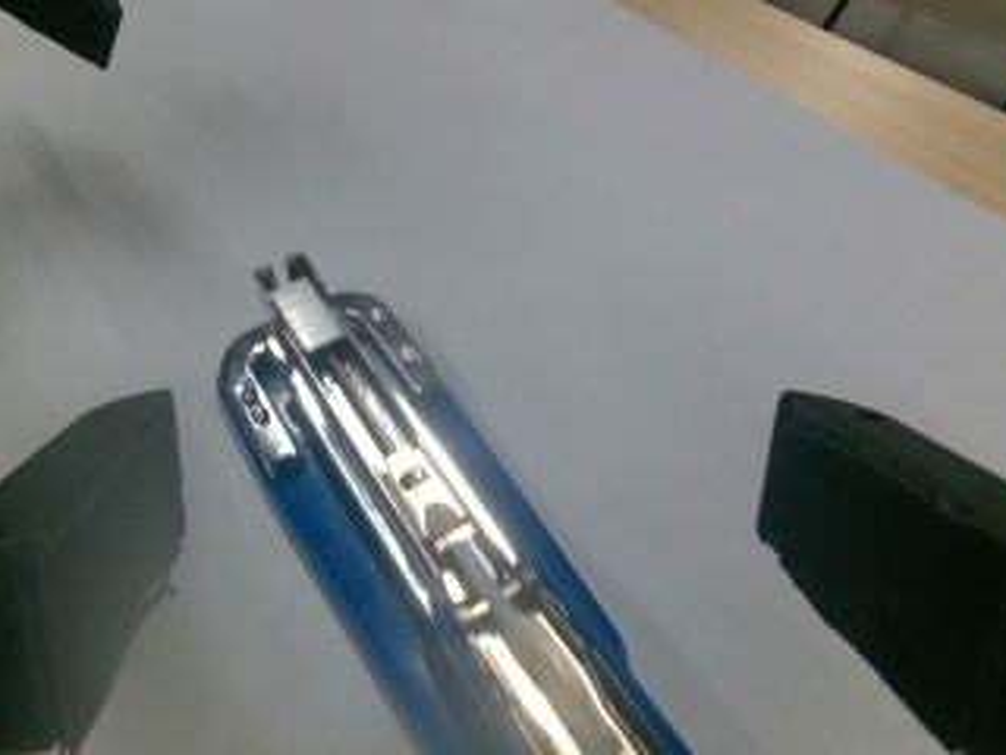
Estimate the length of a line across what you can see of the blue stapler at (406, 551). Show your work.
Real size ≈ 5.1 cm
Edges: (332, 598), (513, 485)
Apparent size = √((513 − 332)² + (598 − 485)²) = 213 px
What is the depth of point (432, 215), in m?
0.255
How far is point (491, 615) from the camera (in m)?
0.134
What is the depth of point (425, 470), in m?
0.156
